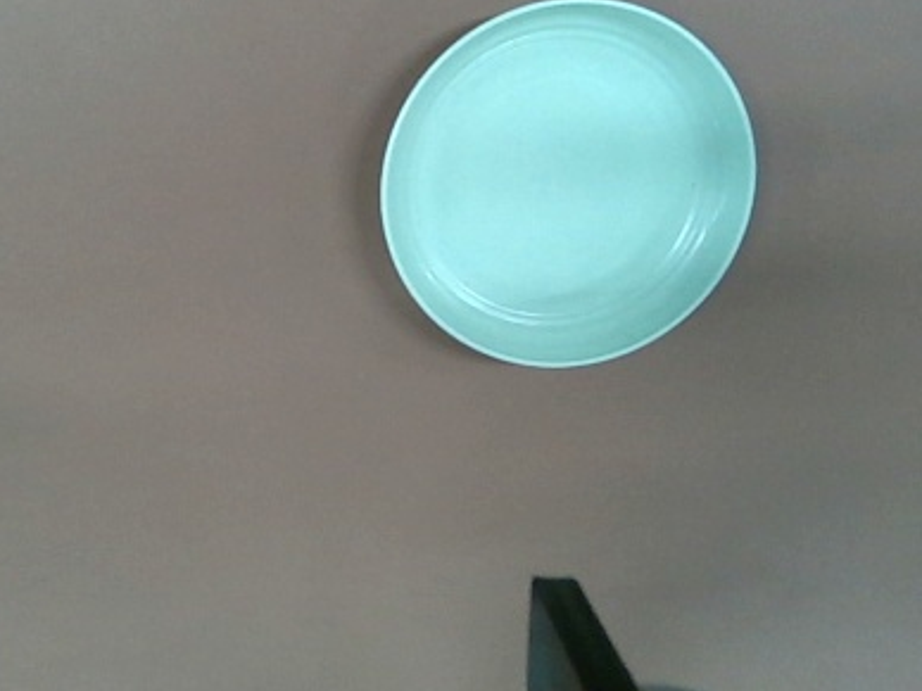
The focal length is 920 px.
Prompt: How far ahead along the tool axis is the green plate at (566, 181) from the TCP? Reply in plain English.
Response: The remaining forward travel before the fingers are even with the green plate at (566, 181) is 0.349 m.

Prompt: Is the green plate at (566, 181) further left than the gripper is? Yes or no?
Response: no

